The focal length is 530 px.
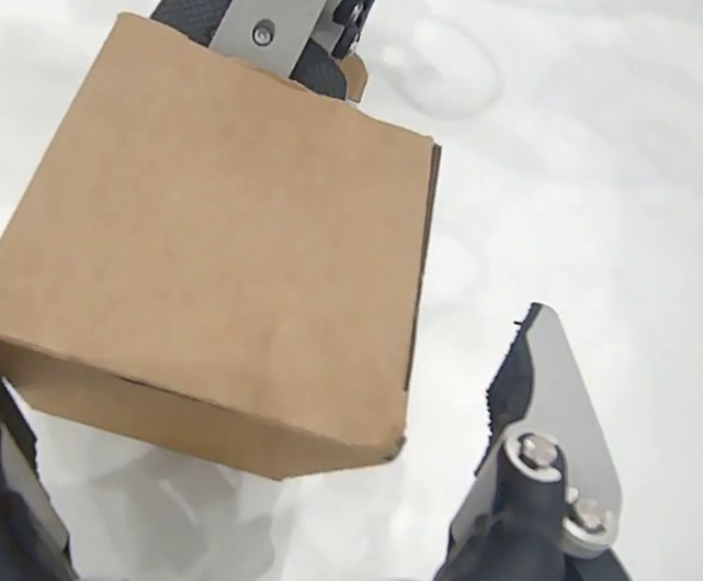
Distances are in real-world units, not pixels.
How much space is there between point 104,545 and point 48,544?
78 mm

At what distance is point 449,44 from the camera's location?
282mm

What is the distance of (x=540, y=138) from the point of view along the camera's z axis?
279mm

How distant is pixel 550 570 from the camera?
0.075m

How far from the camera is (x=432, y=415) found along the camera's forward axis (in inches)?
7.65

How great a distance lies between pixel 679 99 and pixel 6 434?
1.298 ft

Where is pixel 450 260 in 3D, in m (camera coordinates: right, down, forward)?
(0.040, -0.012, 0.226)

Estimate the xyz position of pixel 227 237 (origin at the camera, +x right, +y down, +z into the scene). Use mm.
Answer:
(-23, -10, 97)

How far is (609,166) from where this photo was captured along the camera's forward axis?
0.959ft

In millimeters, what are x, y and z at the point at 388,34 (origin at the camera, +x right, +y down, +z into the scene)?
(19, -128, 266)

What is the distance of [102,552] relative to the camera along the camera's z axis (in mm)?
135

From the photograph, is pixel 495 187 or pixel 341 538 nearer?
pixel 341 538

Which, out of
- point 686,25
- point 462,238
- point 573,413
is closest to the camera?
point 573,413

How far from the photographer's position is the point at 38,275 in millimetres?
81

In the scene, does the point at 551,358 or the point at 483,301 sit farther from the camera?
the point at 483,301

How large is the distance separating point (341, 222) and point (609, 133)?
25.1 centimetres

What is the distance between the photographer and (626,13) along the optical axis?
365 millimetres

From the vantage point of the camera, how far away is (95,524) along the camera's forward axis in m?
0.137

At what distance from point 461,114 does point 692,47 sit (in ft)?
0.735

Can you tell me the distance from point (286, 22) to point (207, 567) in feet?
0.477

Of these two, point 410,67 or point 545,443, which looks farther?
point 410,67

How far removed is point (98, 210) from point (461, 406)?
0.495 ft

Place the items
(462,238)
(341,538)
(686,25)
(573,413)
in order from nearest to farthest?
(573,413) < (341,538) < (462,238) < (686,25)
